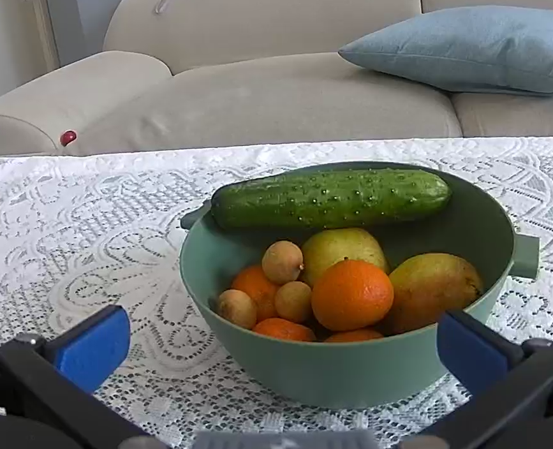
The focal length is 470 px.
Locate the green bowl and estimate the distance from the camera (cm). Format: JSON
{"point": [356, 374], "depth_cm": 20}
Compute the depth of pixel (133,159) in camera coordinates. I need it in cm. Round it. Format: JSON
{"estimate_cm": 67}
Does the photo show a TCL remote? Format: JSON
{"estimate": false}
